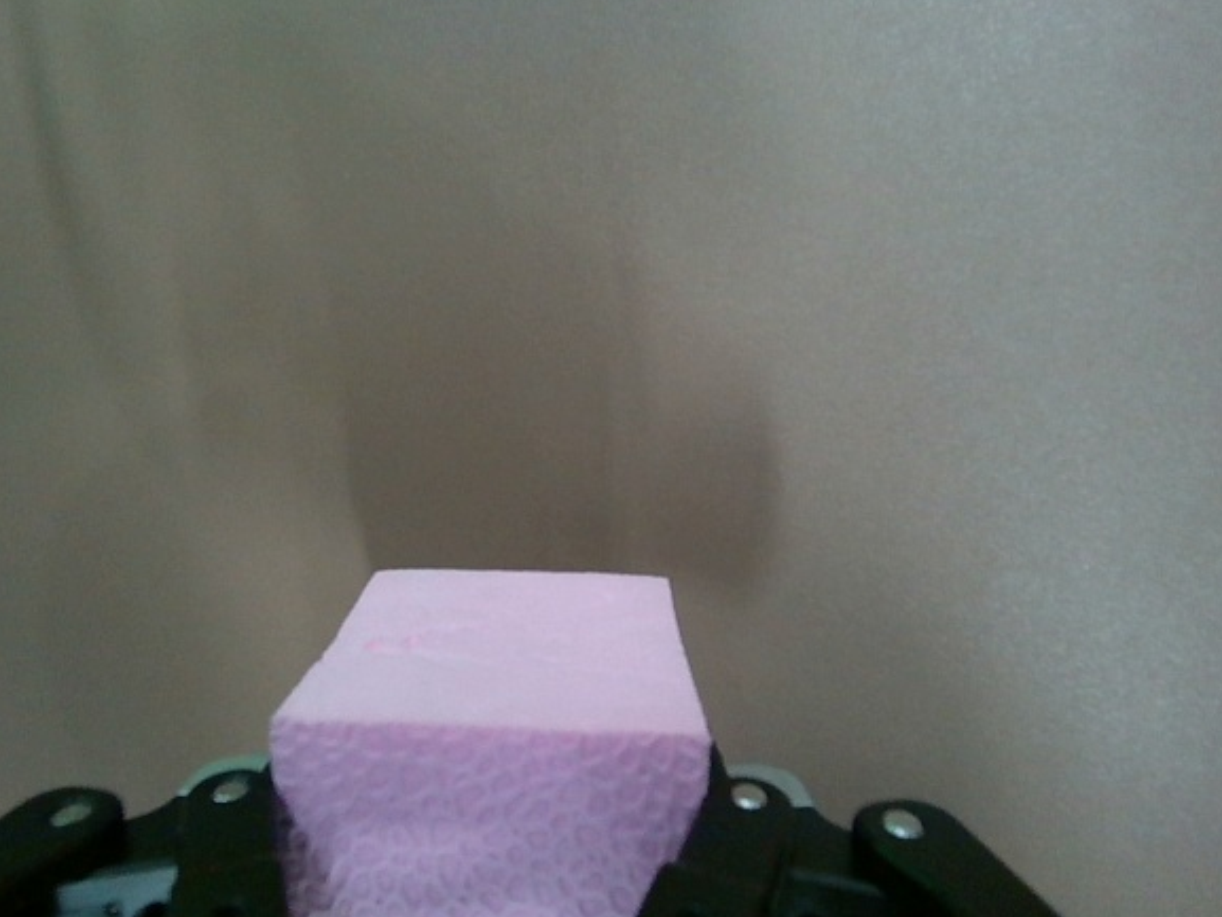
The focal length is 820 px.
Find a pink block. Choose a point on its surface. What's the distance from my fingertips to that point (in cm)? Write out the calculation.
Where the fingertips would meet: at (512, 745), depth ≈ 16.4 cm
Pink block: at (494, 744), depth ≈ 10.9 cm
Forward = object depth − fingertip depth = 10.9 − 16.4 = -5.5 cm
Right of the fingertips ≈ 0.1 cm
Down from the fingertips ≈ -2.1 cm
Total distance = √(forward² + right² + down²) = √((-5.5)² + 0.1² + (-2.1)²) = 5.9 cm
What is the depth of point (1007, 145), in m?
0.170
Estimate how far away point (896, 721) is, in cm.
18.8
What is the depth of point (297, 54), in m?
0.208
